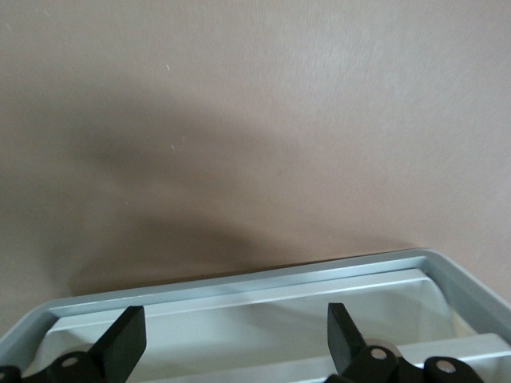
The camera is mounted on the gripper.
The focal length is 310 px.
(1) How far are the fingers' ends from the white drawer @ (x=239, y=281)? (in cm) Digits only.
Solution: 4.2
